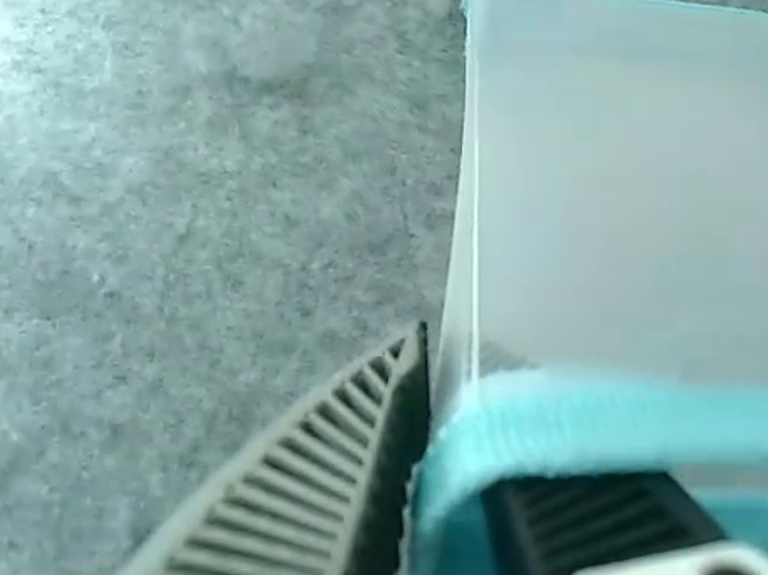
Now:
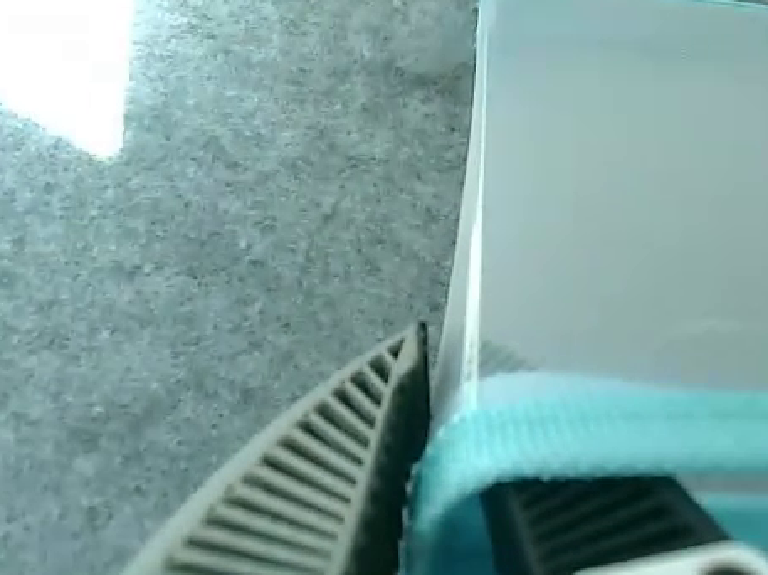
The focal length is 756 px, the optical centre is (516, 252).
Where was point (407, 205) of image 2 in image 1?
[265, 215]
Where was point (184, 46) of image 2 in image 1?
[10, 84]
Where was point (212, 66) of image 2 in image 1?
[43, 101]
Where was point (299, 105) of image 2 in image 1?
[141, 128]
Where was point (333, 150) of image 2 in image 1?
[181, 169]
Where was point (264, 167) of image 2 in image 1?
[108, 197]
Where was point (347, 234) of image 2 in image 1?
[204, 253]
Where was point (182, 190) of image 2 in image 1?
[24, 231]
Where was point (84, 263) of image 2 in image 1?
out of view
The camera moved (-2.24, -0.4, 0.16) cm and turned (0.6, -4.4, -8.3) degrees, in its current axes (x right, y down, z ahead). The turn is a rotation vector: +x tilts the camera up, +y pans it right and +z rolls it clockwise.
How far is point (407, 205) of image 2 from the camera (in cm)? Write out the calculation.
Same point in image 1: (265, 215)
Lens distortion: small
With the camera's turn undone = (265, 215) rotated by (-0.6, 4.4, 8.3) degrees = (335, 193)
Disparity in x = 335 − 407 = -72 px
Pixels from centre = 335 − 516 = -181 px
Depth = (focal length × move right − pixels from centre × move ahead) / disparity = (756 × (-2.24) − (-181) × 0.16) / (-72) = (-1693.44 − (-28.96)) / (-72) = -1664.48 / (-72) = 23.1 cm
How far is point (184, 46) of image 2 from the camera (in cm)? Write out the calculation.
Same point in image 1: (10, 84)
Lens distortion: small
With the camera's turn undone = (10, 84) rotated by (-0.6, 4.4, 8.3) degrees = (118, 36)
Disparity in x = 118 − 184 = -66 px
Pixels from centre = 118 − 516 = -398 px
Depth = (focal length × move right − pixels from centre × move ahead) / disparity = (756 × (-2.24) − (-398) × 0.16) / (-66) = (-1693.44 − (-63.68)) / (-66) = -1629.76 / (-66) = 24.7 cm
